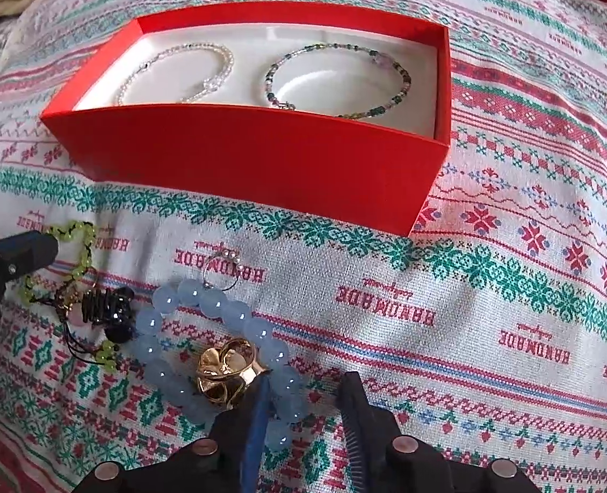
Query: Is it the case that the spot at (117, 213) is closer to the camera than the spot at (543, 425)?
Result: no
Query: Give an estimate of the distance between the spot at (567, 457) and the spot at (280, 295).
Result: 16 centimeters
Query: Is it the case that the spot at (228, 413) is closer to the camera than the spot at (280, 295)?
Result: yes
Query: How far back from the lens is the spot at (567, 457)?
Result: 9 centimeters
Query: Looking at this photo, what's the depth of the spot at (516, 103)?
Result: 17 centimeters
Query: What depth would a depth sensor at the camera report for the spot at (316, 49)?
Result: 14 centimeters
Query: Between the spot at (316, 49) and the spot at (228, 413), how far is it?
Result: 16 centimeters
